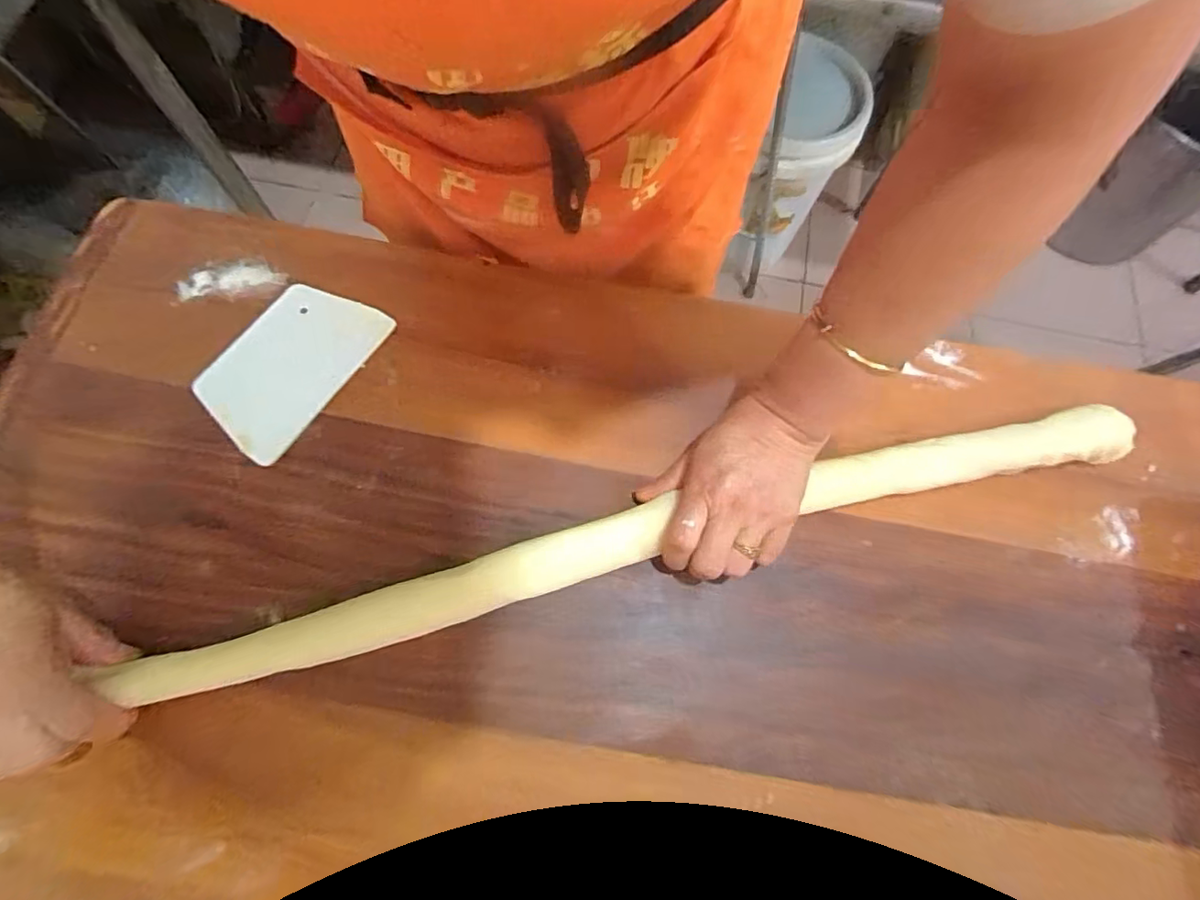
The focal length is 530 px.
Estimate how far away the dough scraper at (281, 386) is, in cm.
43.5
